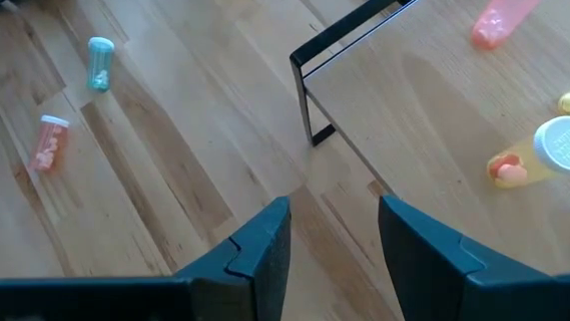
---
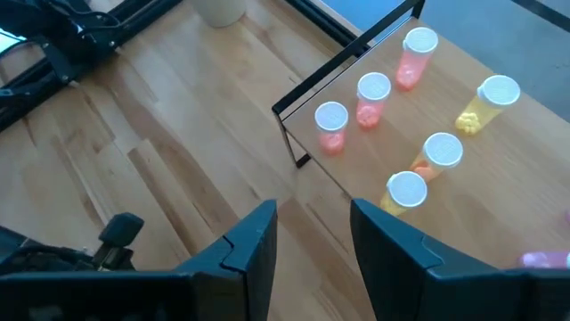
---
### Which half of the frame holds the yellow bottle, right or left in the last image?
Right.

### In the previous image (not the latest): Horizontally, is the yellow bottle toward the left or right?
Right.

